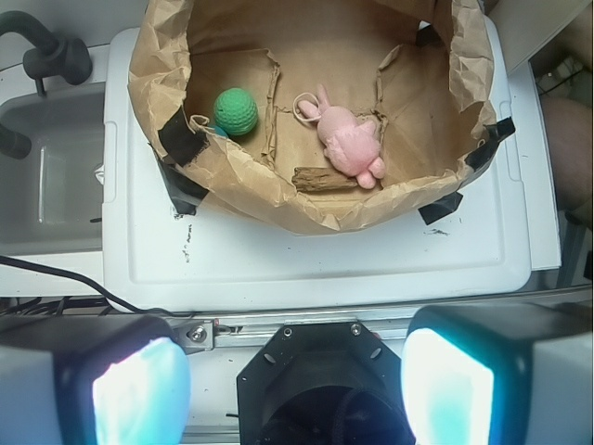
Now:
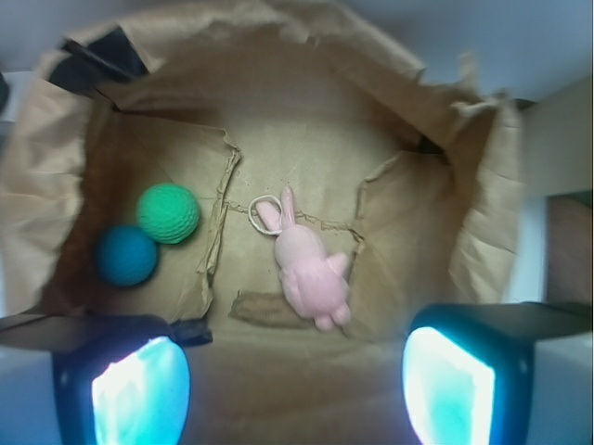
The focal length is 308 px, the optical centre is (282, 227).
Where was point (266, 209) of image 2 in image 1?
[306, 104]
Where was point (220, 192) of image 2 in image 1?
[270, 97]
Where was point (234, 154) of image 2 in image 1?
[276, 69]
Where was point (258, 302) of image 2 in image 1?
[311, 171]
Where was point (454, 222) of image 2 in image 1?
hidden
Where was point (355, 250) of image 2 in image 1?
[380, 128]
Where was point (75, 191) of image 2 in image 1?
[187, 64]
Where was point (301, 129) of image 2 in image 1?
[322, 46]
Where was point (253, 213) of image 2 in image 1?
[297, 111]
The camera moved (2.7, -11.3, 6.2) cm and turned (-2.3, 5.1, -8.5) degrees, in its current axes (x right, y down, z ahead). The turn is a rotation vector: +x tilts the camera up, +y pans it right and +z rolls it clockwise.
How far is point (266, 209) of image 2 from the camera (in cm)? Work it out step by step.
In image 1: (306, 104)
Lens distortion: small
Without the rotation = (306, 104) rotated by (2.3, -5.1, 8.5) degrees = (298, 93)
Disparity in y = 93 - 209 = -116 px
Pixels from centre = 93 - 227 = -134 px
Depth = (focal length * move down - pixels from centre * move ahead) / disparity = (308 * (-11.3) - (-134) * 6.2) / (-116) = (-3480.4 - (-830.8)) / (-116) = -2649.6 / (-116) = 22.8 cm
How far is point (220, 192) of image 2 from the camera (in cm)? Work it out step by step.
In image 1: (270, 97)
Lens distortion: small
Without the rotation = (270, 97) rotated by (2.3, -5.1, 8.5) degrees = (263, 79)
Disparity in y = 79 - 192 = -113 px
Pixels from centre = 79 - 227 = -148 px
Depth = (focal length * move down - pixels from centre * move ahead) / disparity = (308 * (-11.3) - (-148) * 6.2) / (-113) = (-3480.4 - (-917.6)) / (-113) = -2562.8 / (-113) = 22.7 cm
